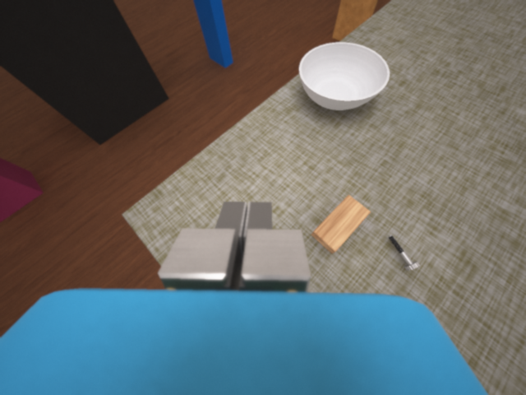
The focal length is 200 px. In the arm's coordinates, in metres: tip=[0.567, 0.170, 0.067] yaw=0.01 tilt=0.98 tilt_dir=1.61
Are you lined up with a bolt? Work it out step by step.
Bolt: at (404, 255)
Where the gripper would land if lowered straight down: (262, 254)
Gap right in the image ≈ 0.157 m
Gap up in the image ≈ -0.002 m
Image right, in the arm's axes = (cos(yaw), sin(yaw)) = (cos(0.01), sin(0.01)) = (1.000, 0.010)
Image up, in the arm's axes = (-sin(yaw), cos(yaw)) = (-0.010, 1.000)
Move = gap right * image right + gap up * image up = 0.157 * (1.000, 0.010) + (-0.002) * (-0.010, 1.000) = (0.157, 0.000) m
New position = tip + move = (0.567, 0.170) + (0.157, 0.000) = (0.724, 0.170) m
Length of the move = sqrt(0.157^2 + 0.000^2) = 0.157 m
Lined up (within 0.02 m)? 0.157 >= 0.02, so no
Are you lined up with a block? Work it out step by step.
Block: at (340, 224)
Where the gripper would land if lowered straight down: (262, 254)
Gap right in the image ≈ 0.090 m
Gap up in the image ≈ 0.032 m
Image right, in the arm's axes = (cos(yaw), sin(yaw)) = (cos(0.01), sin(0.01)) = (1.000, 0.010)
Image up, in the arm's axes = (-sin(yaw), cos(yaw)) = (-0.010, 1.000)
Move = gap right * image right + gap up * image up = 0.090 * (1.000, 0.010) + 0.032 * (-0.010, 1.000) = (0.090, 0.033) m
New position = tip + move = (0.567, 0.170) + (0.090, 0.033) = (0.657, 0.203) m
Length of the move = sqrt(0.090^2 + 0.033^2) = 0.096 m
Lined up (within 0.02 m)? 0.096 >= 0.02, so no
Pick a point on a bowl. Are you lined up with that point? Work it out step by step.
Bowl: at (343, 75)
Where the gripper would land if lowered straight down: (262, 254)
Gap right in the image ≈ 0.132 m
Gap up in the image ≈ 0.295 m
Image right, in the arm's axes = (cos(yaw), sin(yaw)) = (cos(0.01), sin(0.01)) = (1.000, 0.010)
Image up, in the arm's axes = (-sin(yaw), cos(yaw)) = (-0.010, 1.000)
Move = gap right * image right + gap up * image up = 0.132 * (1.000, 0.010) + 0.295 * (-0.010, 1.000) = (0.129, 0.296) m
New position = tip + move = (0.567, 0.170) + (0.129, 0.296) = (0.696, 0.466) m
Length of the move = sqrt(0.129^2 + 0.296^2) = 0.323 m
Lined up (within 0.02 m)? 0.323 >= 0.02, so no
